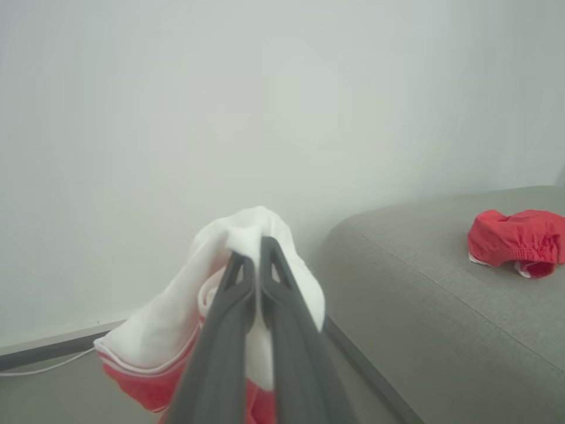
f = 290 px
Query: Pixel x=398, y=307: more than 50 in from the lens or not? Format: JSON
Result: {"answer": false}
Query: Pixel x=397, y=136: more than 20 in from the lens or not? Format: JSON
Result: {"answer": true}
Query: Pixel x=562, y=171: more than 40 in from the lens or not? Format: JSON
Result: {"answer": true}
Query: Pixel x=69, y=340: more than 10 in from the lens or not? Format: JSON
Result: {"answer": true}
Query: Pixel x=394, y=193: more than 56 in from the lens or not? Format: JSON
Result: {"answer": false}
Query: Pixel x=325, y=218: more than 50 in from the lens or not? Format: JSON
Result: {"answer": false}
